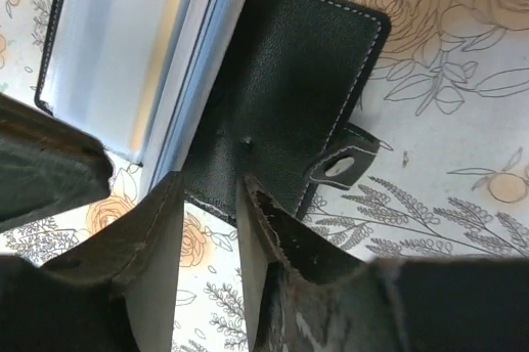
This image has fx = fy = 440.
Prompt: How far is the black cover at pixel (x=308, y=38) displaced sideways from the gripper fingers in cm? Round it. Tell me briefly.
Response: Roughly 4 cm right.

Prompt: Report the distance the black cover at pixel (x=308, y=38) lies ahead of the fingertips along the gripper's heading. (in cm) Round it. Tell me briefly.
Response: Roughly 6 cm.

